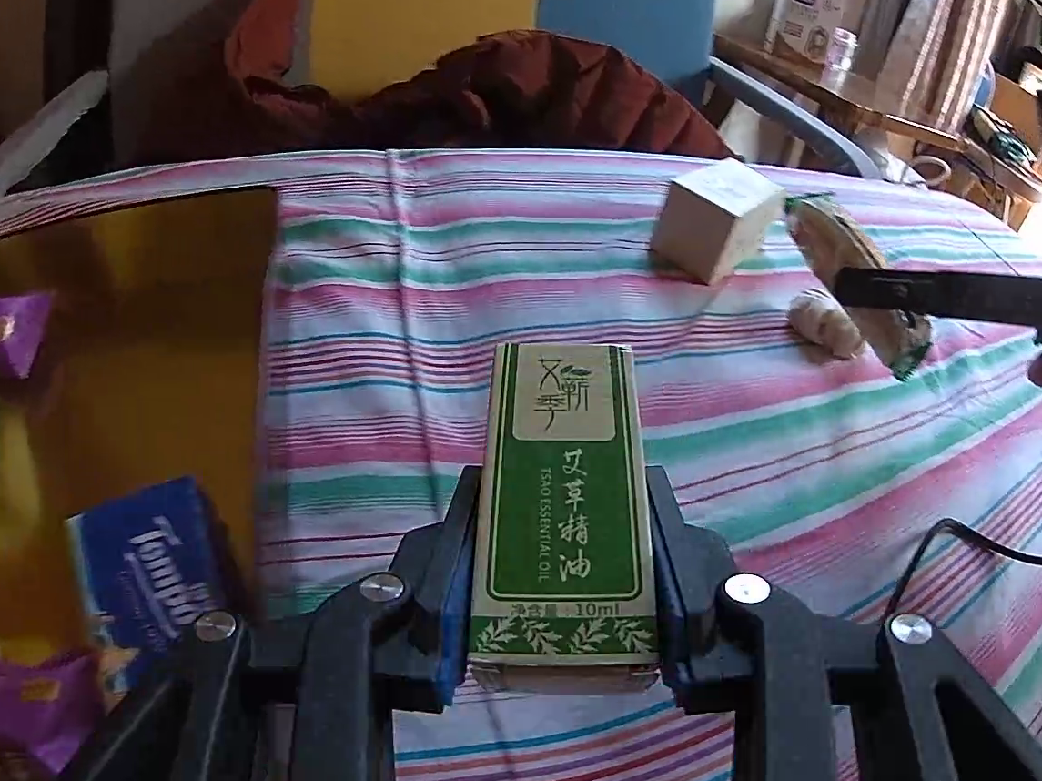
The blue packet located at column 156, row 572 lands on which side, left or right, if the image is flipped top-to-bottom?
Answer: left
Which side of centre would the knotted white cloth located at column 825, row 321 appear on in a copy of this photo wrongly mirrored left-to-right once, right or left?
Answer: left
